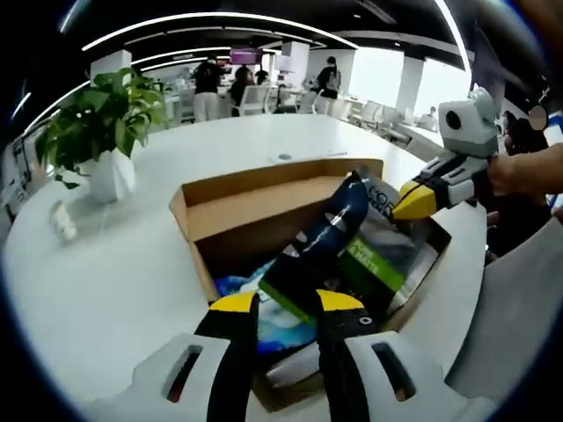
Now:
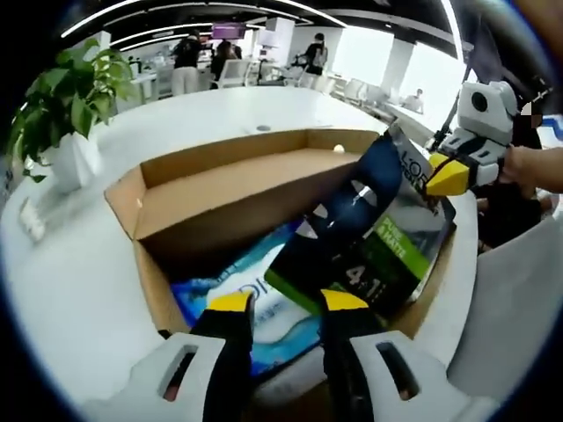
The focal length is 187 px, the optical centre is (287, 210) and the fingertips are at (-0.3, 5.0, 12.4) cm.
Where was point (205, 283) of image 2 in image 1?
[239, 280]
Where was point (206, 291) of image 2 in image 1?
[239, 286]
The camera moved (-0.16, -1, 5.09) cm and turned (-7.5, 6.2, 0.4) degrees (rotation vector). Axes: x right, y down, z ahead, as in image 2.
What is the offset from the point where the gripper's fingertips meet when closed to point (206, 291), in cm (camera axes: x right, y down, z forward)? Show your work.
Same point in image 1: (239, 286)
Lens distortion: too large to triangulate
Estimated depth: about 13.6 cm
Right of the camera: about -6.9 cm
Down from the camera: about 6.8 cm
Offset = (right, down, depth) - fingertips = (-6.9, 6.8, 13.6) - (-0.3, 5.0, 12.4) = (-6.6, 1.8, 1.2) cm
Between the fingers? no
